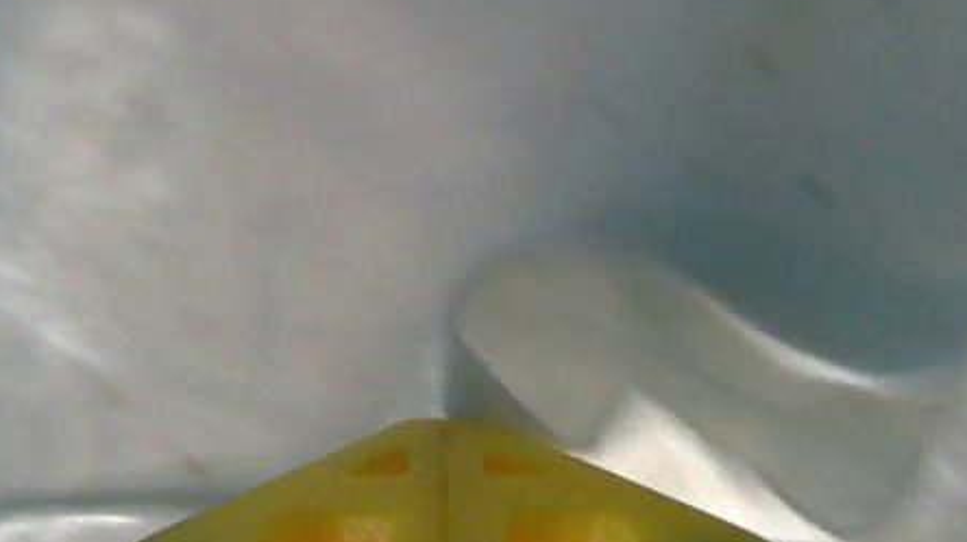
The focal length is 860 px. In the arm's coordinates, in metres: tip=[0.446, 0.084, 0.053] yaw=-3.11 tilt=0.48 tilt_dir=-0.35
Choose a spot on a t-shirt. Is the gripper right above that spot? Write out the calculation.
T-shirt: at (173, 55)
Spot straight below the gripper: (574, 293)
Gap right in the image ≈ -0.078 m
Gap up in the image ≈ 0.031 m
Image right, in the arm's axes = (cos(yaw), sin(yaw)) = (cos(-3.11), sin(-3.11)) = (-1.000, -0.032)
Image up, in the arm's axes = (-sin(yaw), cos(yaw)) = (0.032, -1.000)
Move = gap right × image right + gap up × image up = -0.078 × (-1.000, -0.032) + 0.031 × (0.032, -1.000) = (0.079, -0.029) m
Target = tip + move = (0.446, 0.084) + (0.079, -0.029) = (0.525, 0.055) m
Distance to move = √(0.079² + (-0.029)²) = 0.084 m
Lined up (within 0.02 m)? 0.084 ≥ 0.02, so no
